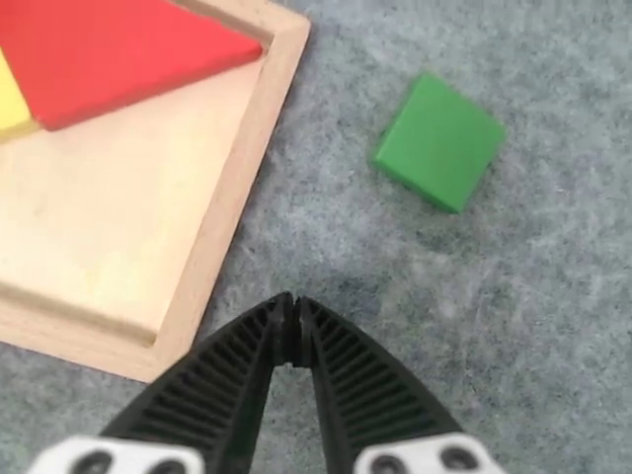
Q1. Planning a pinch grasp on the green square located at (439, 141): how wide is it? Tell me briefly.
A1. Around 0.036 m across.

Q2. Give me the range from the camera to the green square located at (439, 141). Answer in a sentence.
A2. The green square located at (439, 141) sits about 0.152 m away.

